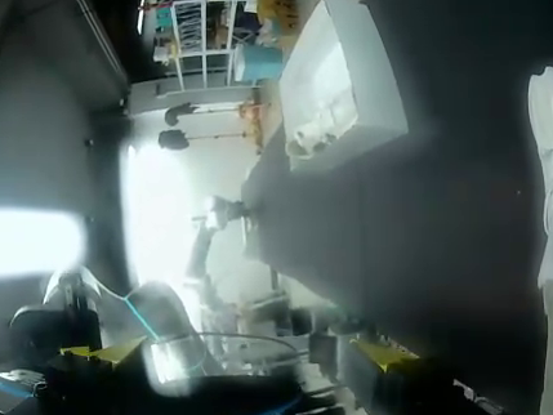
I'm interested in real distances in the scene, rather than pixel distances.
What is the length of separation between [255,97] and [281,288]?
353.3 cm

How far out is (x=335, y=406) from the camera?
2.225 metres

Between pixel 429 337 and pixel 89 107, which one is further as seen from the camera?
pixel 89 107

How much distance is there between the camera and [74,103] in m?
3.262

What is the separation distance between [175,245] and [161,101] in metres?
2.798

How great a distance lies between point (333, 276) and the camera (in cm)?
76.6

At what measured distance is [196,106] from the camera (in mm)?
4646

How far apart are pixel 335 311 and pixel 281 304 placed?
7.416ft

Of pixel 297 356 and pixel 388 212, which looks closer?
pixel 388 212

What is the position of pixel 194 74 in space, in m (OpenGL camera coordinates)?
(-1.535, 2.676, -4.738)

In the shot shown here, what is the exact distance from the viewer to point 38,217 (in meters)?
2.207

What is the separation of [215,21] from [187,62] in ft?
4.559

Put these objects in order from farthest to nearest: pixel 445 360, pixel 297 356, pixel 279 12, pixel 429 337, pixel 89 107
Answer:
pixel 89 107 > pixel 279 12 > pixel 297 356 > pixel 429 337 > pixel 445 360

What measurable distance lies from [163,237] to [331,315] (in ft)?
10.964

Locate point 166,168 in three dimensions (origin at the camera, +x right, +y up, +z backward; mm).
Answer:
(-1929, 744, -4564)

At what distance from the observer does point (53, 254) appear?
247.2 centimetres

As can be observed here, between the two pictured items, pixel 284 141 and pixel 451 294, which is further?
pixel 284 141

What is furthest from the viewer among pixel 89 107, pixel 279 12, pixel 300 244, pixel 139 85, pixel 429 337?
pixel 139 85

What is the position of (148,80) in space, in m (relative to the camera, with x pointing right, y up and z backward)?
(-2.579, 2.781, -4.862)

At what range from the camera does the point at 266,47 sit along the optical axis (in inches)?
124.45

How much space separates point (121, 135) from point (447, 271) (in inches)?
214.81

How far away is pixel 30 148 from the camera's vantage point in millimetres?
2199

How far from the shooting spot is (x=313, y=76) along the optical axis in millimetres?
580
